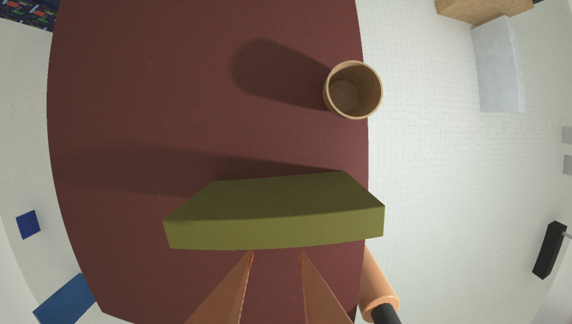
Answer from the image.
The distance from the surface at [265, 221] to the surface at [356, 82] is 24.9 cm.
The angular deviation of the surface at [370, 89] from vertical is 6 degrees.
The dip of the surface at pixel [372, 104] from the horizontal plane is 87 degrees.
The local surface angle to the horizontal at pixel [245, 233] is 0 degrees.
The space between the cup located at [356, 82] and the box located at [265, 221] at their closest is 8.2 cm.
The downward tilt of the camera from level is 81 degrees.
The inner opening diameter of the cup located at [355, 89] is 7.0 cm.
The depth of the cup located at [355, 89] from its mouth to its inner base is 7.2 cm.
